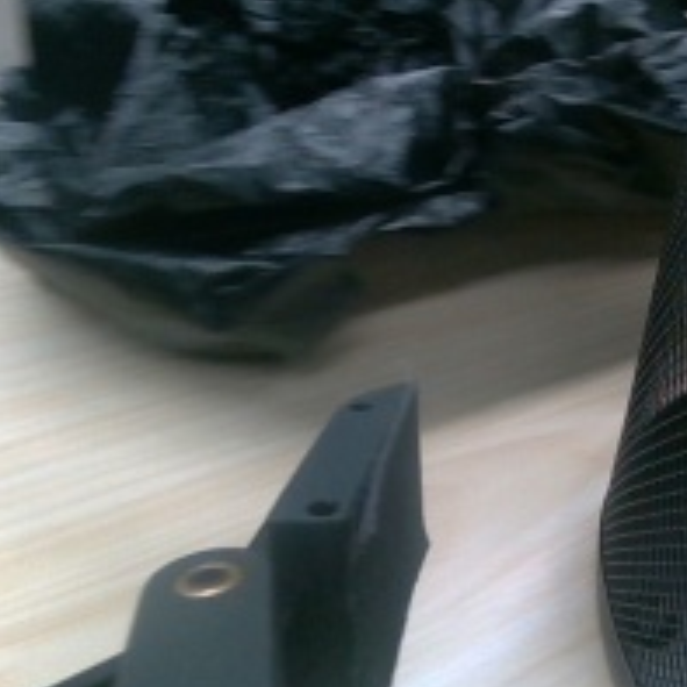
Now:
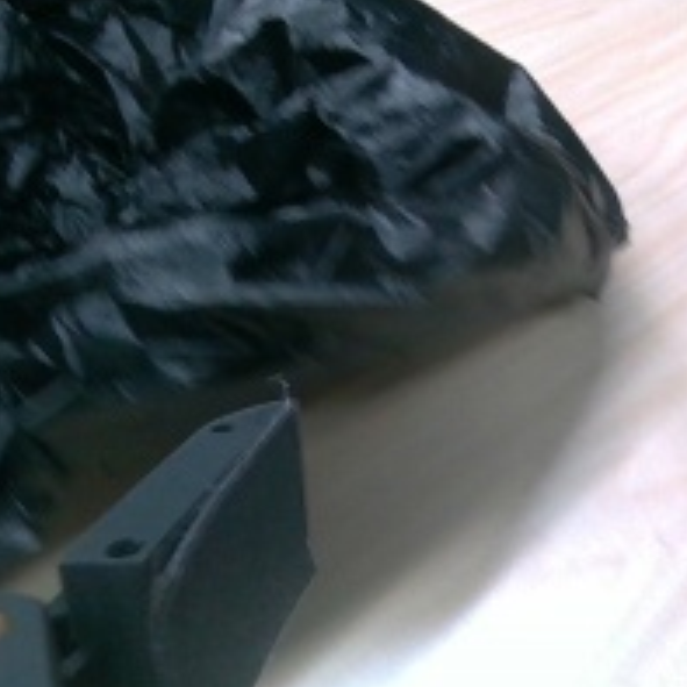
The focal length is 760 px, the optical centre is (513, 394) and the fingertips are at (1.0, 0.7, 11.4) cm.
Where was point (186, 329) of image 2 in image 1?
[584, 125]
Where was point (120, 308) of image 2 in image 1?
[549, 101]
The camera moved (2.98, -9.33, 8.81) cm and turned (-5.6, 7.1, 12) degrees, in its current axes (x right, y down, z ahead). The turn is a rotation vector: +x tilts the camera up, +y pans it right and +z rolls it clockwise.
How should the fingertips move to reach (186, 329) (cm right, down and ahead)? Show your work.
In image 1: (584, 125)
Lens distortion: small
Without the rotation = (584, 125) rotated by (5.6, -7.1, -12) degrees = (423, 39)
Disparity in y = 39 - 329 = -290 px
Pixels from centre = 39 - 394 = -355 px
Depth = (focal length · move down - pixels from centre · move ahead) / disparity = (760 · (-9.33) - (-355) · 8.81) / (-290) = (-7090.8 - (-3127.55)) / (-290) = -3963.25 / (-290) = 13.7 cm
Right of the camera = (x - centre x) · depth / focal length = (186 - 513) · 13.7 / 760 = -5.9 cm
Down from the camera = (y - centre y) · depth / focal length = (329 - 394) · 13.7 / 760 = -1.2 cm
From the fingertips = (right, down, depth) - fingertips = (-5.9, -1.2, 13.7) - (1.0, 0.7, 11.4) = (-6.9, -1.9, 2.3) cm
Would the fingertips close on that exact spot? no
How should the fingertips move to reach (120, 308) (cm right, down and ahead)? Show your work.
In image 1: (549, 101)
Lens distortion: small
Without the rotation = (549, 101) rotated by (5.6, -7.1, -12) degrees = (382, 19)
Disparity in y = 19 - 308 = -289 px
Pixels from centre = 19 - 394 = -375 px
Depth = (focal length · move down - pixels from centre · move ahead) / disparity = (760 · (-9.33) - (-375) · 8.81) / (-289) = (-7090.8 - (-3303.75)) / (-289) = -3787.05 / (-289) = 13.1 cm
Right of the camera = (x - centre x) · depth / focal length = (120 - 513) · 13.1 / 760 = -6.8 cm
Down from the camera = (y - centre y) · depth / focal length = (308 - 394) · 13.1 / 760 = -1.5 cm
From the fingertips = (right, down, depth) - fingertips = (-6.8, -1.5, 13.1) - (1.0, 0.7, 11.4) = (-7.8, -2.2, 1.7) cm
Would the fingertips close on that exact spot? no
